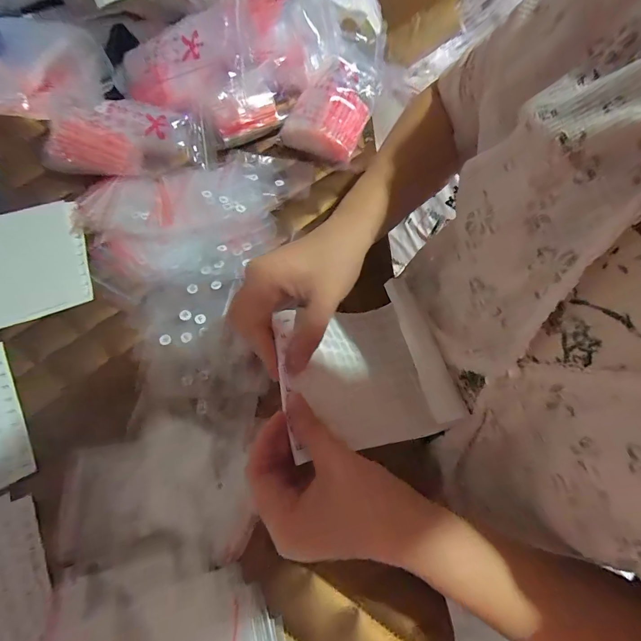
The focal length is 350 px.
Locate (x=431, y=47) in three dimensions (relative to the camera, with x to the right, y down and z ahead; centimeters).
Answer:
(33.8, -82.9, 106.9)

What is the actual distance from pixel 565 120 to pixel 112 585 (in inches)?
15.93

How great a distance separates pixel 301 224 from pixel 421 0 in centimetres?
108.6

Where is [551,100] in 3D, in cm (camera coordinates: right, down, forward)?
(11.4, -10.8, 17.3)

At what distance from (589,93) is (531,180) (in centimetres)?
4.1

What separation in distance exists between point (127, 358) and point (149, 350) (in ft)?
0.06

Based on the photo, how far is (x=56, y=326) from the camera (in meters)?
0.33

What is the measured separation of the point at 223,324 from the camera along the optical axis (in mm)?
331

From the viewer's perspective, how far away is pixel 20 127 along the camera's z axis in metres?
0.39

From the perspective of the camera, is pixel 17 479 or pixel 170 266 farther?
pixel 170 266

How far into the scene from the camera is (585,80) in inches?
6.53

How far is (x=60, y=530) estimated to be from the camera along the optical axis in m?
0.27

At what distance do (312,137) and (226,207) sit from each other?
0.437 feet

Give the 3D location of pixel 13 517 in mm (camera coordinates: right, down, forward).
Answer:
(-230, 148, 264)

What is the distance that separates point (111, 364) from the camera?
316mm

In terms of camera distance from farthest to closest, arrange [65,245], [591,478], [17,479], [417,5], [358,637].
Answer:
[417,5] > [65,245] > [17,479] > [358,637] > [591,478]

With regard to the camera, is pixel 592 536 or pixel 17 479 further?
pixel 17 479

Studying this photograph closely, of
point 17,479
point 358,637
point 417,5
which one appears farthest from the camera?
point 417,5

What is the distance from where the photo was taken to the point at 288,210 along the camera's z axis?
386 millimetres

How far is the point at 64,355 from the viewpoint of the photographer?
318mm

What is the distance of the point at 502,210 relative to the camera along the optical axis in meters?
0.20

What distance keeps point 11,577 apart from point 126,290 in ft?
0.77

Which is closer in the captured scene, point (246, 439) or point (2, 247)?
point (246, 439)
